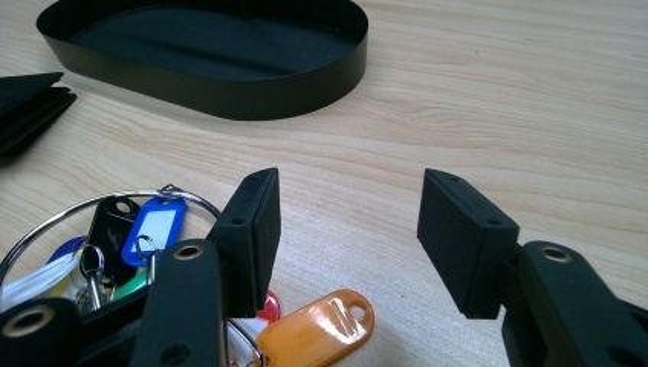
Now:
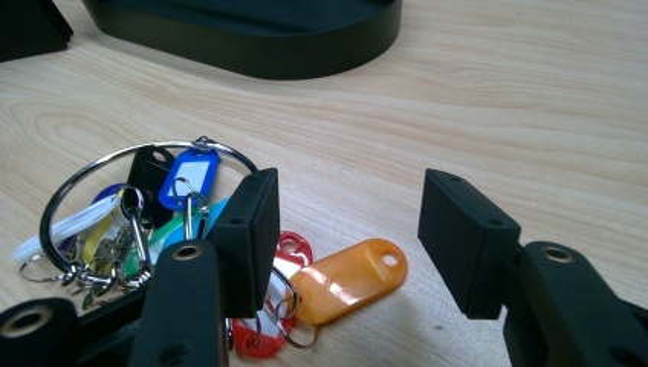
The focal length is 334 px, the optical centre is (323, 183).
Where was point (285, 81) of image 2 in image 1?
[254, 122]
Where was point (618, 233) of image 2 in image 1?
hidden
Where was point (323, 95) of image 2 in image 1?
[291, 136]
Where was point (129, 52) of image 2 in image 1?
[94, 91]
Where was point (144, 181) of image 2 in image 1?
[106, 235]
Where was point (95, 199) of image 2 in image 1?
[53, 256]
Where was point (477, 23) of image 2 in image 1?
[439, 61]
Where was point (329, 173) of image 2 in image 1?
[297, 220]
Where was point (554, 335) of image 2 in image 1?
on the gripper
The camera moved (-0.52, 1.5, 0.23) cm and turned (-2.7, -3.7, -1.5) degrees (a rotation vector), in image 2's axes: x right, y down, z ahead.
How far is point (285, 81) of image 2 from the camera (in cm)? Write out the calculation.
Same point in image 1: (254, 122)
Lens distortion: small
With the camera's turn undone = (254, 122) rotated by (2.7, 3.7, 1.5) degrees = (277, 105)
Shift in y = 105 − 81 = 24 px
Pixels from centre = 105 − 183 = -78 px
Depth = (focal length × move down − pixels from centre × move ahead) ÷ shift = (334 × 1.5 − (-78) × 0.23) ÷ 24 = (501 − (-17.94)) ÷ 24 = 518.94 ÷ 24 = 21.6 cm
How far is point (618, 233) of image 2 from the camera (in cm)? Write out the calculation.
Same point in image 1: hidden, so can't triangulate
Depth by eye ≈ 13.2 cm
